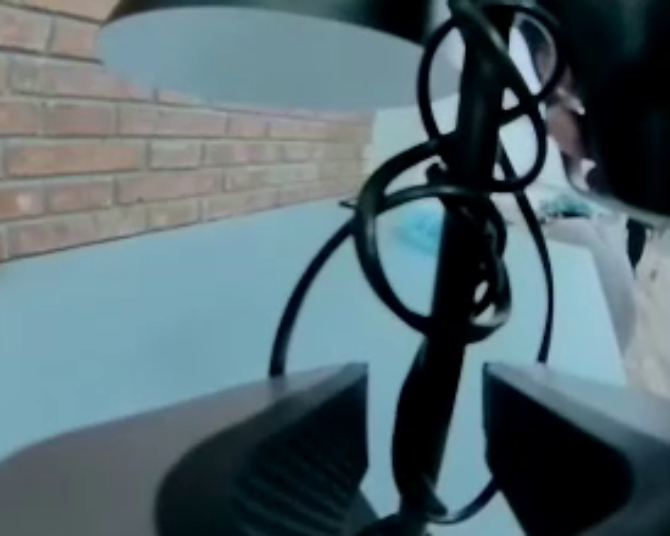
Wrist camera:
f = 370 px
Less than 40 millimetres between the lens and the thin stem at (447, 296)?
nope
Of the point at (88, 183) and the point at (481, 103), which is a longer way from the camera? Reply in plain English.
The farther one is the point at (88, 183).
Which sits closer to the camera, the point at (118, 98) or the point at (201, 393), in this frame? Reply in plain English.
It looks like the point at (201, 393) is nearer.
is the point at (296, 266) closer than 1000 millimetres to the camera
yep
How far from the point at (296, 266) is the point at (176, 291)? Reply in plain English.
It's about 205 millimetres.
